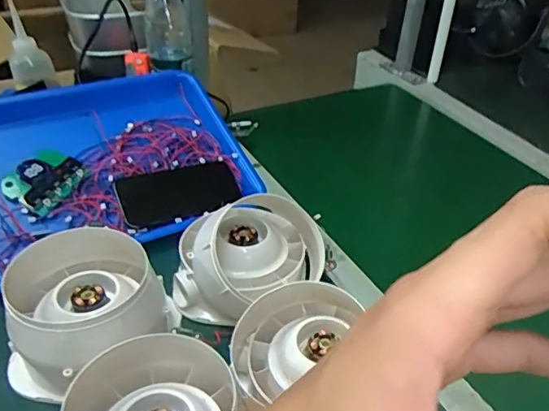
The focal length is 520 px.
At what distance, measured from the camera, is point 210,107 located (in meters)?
0.76

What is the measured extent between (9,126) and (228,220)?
31.5cm

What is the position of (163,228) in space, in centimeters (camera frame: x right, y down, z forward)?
(-12.6, 2.8, 61.0)

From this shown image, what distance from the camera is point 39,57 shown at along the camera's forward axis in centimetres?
82.4

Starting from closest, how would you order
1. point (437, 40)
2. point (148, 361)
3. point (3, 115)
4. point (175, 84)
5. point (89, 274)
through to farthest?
point (148, 361) < point (89, 274) < point (3, 115) < point (175, 84) < point (437, 40)

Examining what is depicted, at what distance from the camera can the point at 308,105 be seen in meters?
0.90

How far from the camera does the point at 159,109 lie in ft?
2.43

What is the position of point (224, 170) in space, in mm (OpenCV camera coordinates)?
(-63, -45, 694)

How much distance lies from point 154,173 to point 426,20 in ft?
2.08

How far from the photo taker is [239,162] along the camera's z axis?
0.70m

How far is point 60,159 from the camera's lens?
0.65 meters

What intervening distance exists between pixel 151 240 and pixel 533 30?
35.08 inches

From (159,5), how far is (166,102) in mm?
136

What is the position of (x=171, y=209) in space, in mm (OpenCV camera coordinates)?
(-130, 6, 678)

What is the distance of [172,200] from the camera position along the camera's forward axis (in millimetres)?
676

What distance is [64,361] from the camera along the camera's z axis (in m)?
0.41

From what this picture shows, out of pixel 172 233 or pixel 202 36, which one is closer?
pixel 172 233

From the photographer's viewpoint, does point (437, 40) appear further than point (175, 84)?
Yes

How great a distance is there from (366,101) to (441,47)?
0.640 ft

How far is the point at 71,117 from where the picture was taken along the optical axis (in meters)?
0.70

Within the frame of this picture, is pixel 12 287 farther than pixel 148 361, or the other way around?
pixel 12 287

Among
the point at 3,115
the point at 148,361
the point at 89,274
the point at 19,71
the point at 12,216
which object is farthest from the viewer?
the point at 19,71

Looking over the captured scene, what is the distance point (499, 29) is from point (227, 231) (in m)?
0.85
